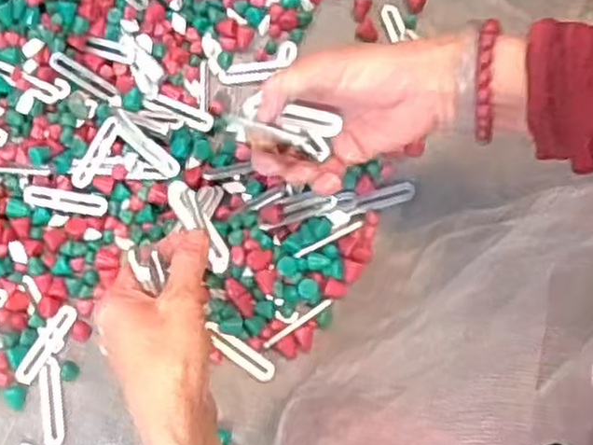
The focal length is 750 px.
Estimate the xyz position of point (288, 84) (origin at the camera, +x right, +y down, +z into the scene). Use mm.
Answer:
(-5, -80, 432)

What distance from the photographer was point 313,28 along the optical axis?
0.571 metres

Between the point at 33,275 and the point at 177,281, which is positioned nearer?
the point at 177,281

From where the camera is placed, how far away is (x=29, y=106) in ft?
1.636

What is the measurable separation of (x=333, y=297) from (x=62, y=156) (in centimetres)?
21.4

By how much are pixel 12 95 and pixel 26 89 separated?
0.011m

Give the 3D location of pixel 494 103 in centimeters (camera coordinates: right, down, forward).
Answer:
(10.6, -6.5, 42.1)

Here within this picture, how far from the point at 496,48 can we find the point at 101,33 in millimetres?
277

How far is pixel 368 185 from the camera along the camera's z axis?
0.544m

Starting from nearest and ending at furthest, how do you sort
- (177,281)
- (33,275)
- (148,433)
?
(148,433)
(177,281)
(33,275)

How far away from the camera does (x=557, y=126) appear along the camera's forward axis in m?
0.409

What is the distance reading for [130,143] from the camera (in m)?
0.525

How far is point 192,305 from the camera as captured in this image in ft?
1.308

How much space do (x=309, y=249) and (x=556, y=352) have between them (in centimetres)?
17.6

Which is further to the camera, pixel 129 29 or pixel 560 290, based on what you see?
pixel 129 29

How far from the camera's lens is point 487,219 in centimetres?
44.3

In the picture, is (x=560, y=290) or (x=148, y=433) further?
(x=560, y=290)

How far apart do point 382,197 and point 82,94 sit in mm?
228

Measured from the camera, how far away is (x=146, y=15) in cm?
53.5

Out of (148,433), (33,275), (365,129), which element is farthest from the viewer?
(33,275)

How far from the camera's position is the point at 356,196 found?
1.778 ft

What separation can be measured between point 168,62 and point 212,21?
0.051 meters

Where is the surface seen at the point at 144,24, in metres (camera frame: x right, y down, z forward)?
(-0.111, -0.145, 0.537)
